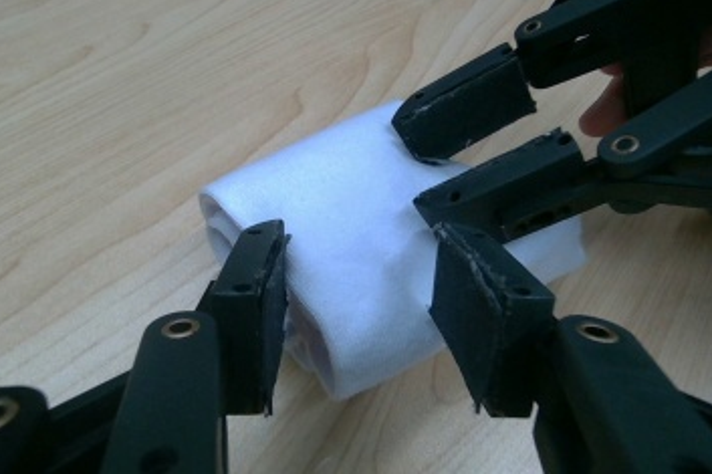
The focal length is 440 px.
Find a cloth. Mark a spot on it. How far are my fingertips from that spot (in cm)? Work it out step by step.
Where the fingertips would meet: pixel (356, 261), depth: about 11.4 cm
Cloth: pixel (341, 182), depth: about 12.6 cm
Ahead = object depth - fingertip depth = 12.6 - 11.4 = 1.2 cm
Right of the fingertips: about -0.3 cm
Down from the fingertips: about -2.2 cm
Straight-line distance = sqrt(ahead^2 + right^2 + down^2) = sqrt(1.2^2 + (-0.3)^2 + (-2.2)^2) = 2.5 cm
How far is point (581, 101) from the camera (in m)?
0.221
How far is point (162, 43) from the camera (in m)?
0.225
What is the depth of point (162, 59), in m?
0.217
